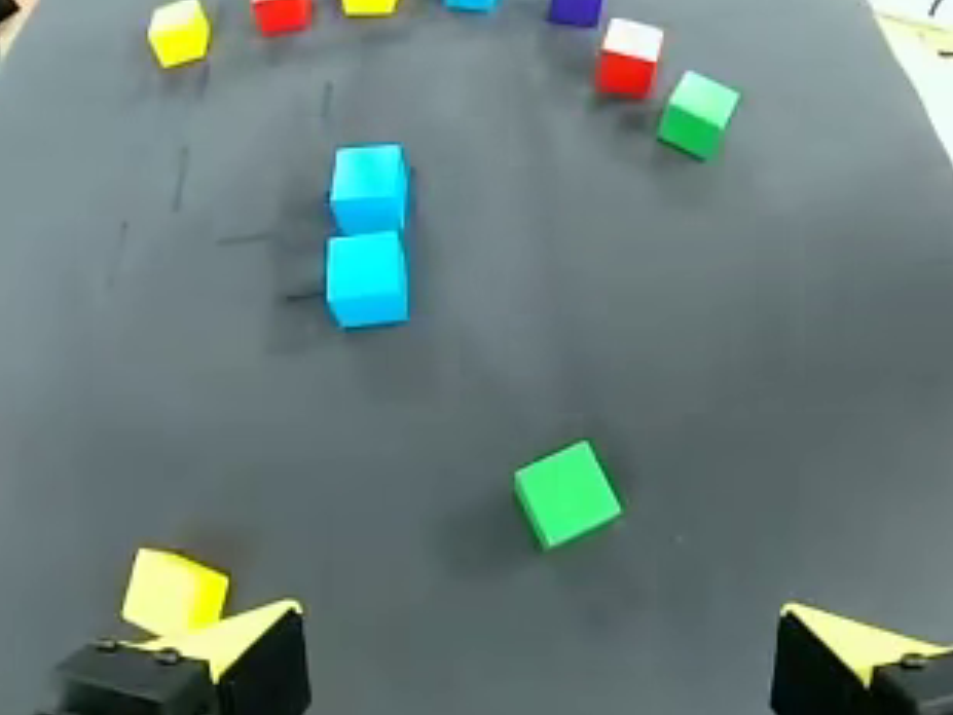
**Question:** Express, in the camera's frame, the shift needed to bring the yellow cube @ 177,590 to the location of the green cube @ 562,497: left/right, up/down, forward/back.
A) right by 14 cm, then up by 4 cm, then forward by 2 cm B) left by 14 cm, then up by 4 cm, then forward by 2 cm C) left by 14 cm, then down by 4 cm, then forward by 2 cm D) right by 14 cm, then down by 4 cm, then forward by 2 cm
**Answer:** A) right by 14 cm, then up by 4 cm, then forward by 2 cm

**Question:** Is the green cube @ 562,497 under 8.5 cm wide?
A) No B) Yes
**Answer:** B) Yes

